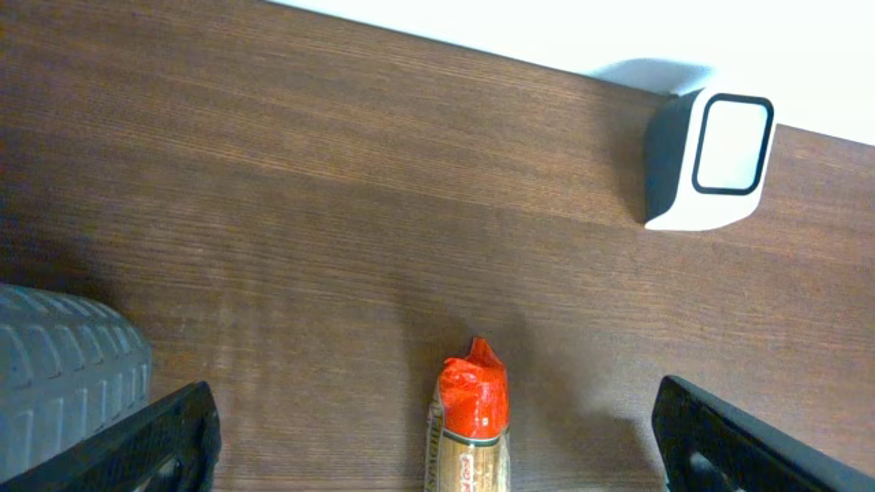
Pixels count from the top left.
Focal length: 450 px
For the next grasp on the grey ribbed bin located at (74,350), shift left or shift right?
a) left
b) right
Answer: a
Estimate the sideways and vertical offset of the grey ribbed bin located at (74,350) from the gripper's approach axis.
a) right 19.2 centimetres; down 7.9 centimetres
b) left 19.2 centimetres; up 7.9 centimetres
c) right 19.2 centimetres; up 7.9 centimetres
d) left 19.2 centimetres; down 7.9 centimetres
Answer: d
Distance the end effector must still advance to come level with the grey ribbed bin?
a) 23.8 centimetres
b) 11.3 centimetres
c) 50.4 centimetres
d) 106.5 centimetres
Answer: b
